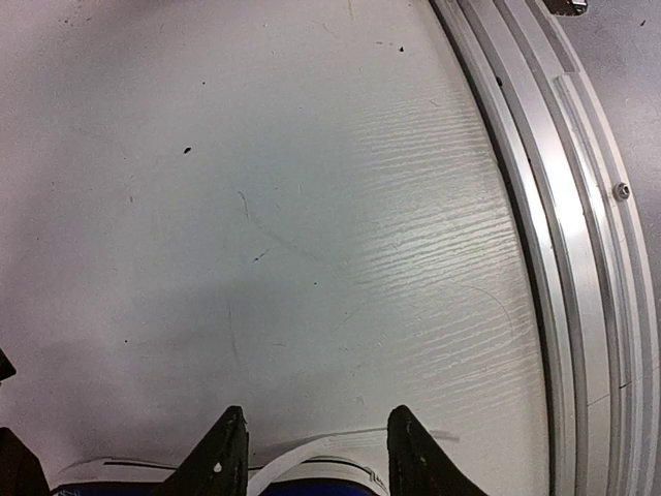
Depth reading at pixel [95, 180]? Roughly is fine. 20 cm
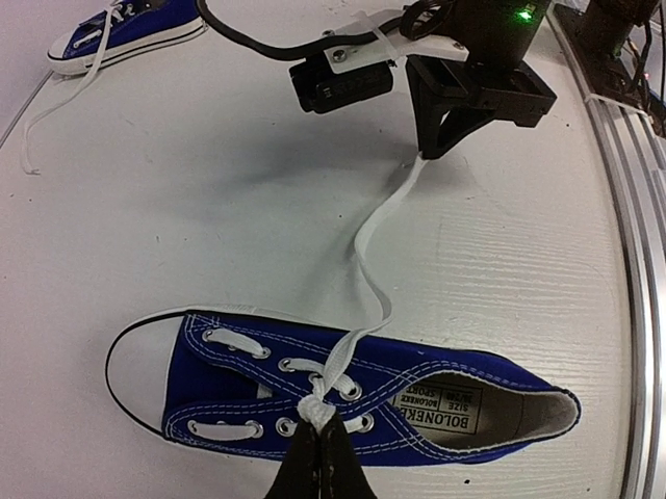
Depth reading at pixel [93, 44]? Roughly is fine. 34 cm
